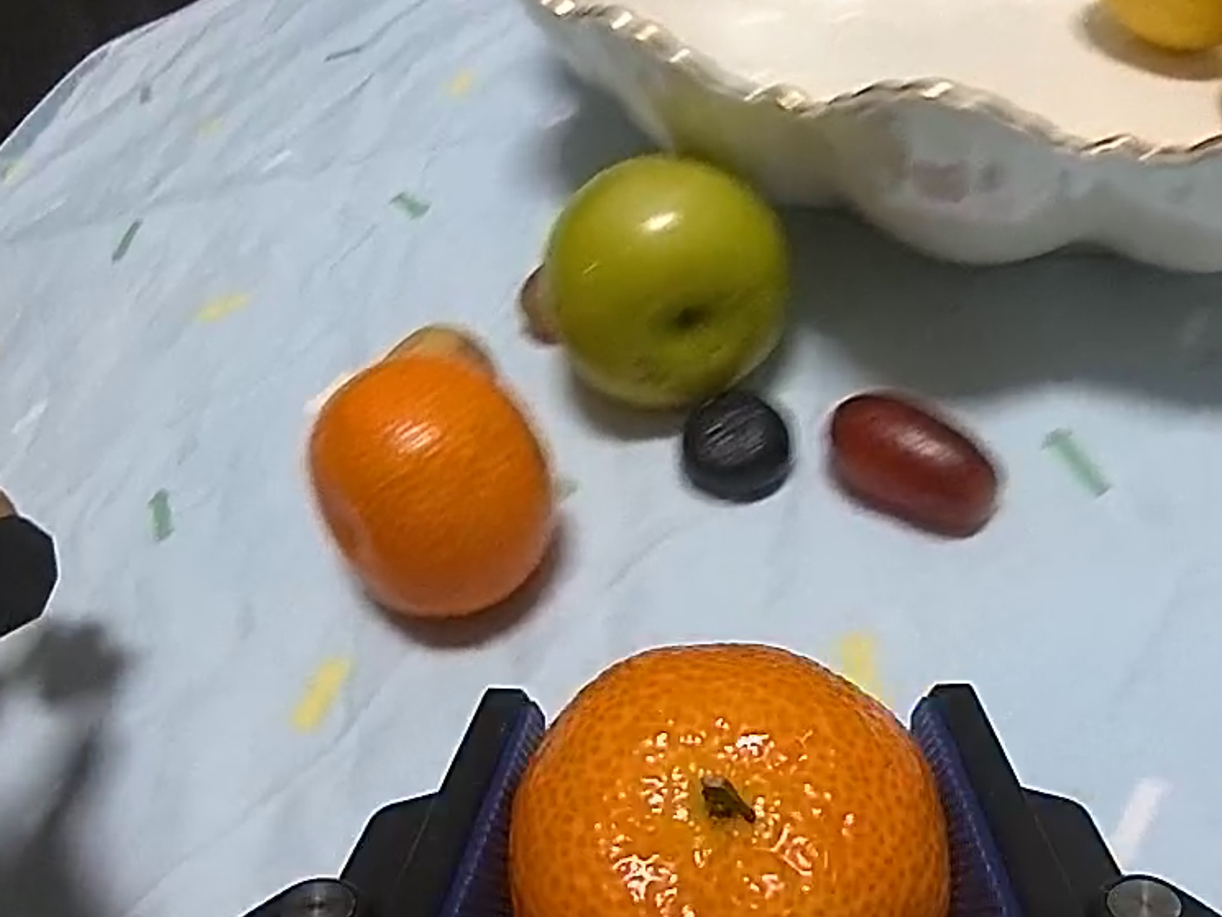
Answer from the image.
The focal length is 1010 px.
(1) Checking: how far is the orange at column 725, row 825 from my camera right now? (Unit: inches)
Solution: 3.4 inches
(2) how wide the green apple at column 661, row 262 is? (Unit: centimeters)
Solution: 4.5 centimeters
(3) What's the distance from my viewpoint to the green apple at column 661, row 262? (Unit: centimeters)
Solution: 17.8 centimeters
